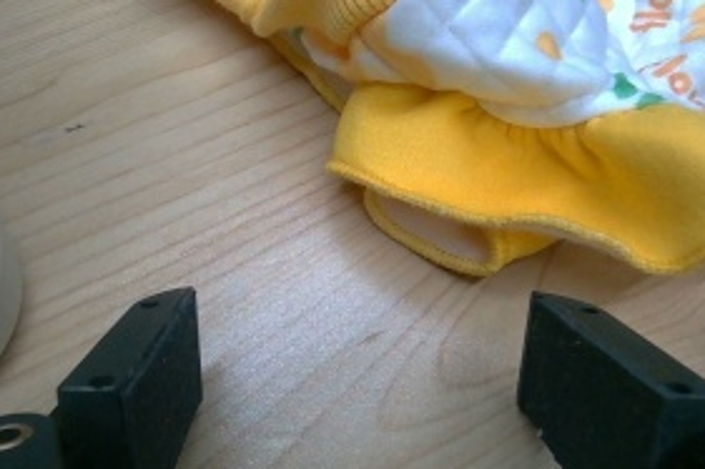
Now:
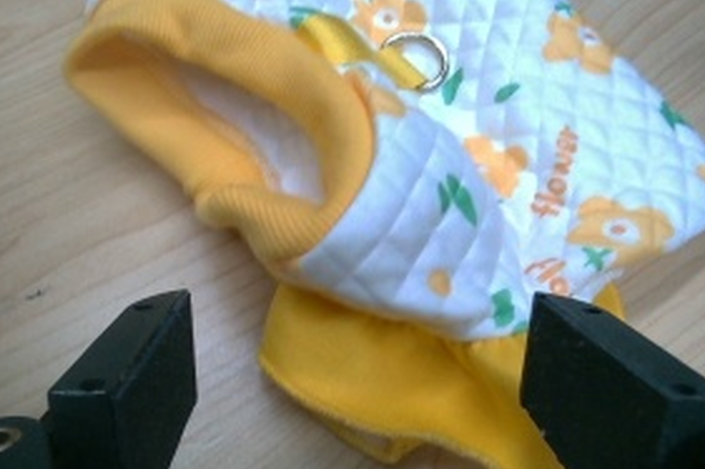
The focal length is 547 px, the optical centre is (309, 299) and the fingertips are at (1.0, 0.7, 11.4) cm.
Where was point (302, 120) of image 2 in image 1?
out of view
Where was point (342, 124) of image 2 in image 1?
out of view
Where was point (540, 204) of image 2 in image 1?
[641, 22]
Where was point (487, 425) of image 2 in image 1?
[611, 215]
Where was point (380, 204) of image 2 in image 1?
out of view
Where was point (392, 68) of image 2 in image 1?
out of view
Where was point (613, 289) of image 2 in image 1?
out of view
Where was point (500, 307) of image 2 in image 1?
[619, 81]
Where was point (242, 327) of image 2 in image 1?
[305, 156]
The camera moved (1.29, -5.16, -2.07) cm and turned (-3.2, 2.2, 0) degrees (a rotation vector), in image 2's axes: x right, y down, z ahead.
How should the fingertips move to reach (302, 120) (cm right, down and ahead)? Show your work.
Same point in image 1: out of view, so can't triangulate
Estimated depth ≈ 14.9 cm
Right of the camera = (x − centre x) × depth ÷ focal length = (302 − 309) × 14.9 ÷ 547 = -0.2 cm
Down from the camera = (y − centre y) × depth ÷ focal length = (120 − 299) × 14.9 ÷ 547 = -4.9 cm
From the fingertips = (right, down, depth) − fingertips = (-0.2, -4.9, 14.9) − (1.0, 0.7, 11.4) = (-1.2, -5.6, 3.5) cm
Would closing now pinch that exact spot? no
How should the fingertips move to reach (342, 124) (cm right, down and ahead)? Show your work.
Same point in image 1: out of view, so can't triangulate
Estimated depth ≈ 13.5 cm
Right of the camera = (x − centre x) × depth ÷ focal length = (342 − 309) × 13.5 ÷ 547 = 0.8 cm
Down from the camera = (y − centre y) × depth ÷ focal length = (124 − 299) × 13.5 ÷ 547 = -4.3 cm
From the fingertips = (right, down, depth) − fingertips = (0.8, -4.3, 13.5) − (1.0, 0.7, 11.4) = (-0.2, -5.0, 2.1) cm
Would closing now pinch that exact spot? no
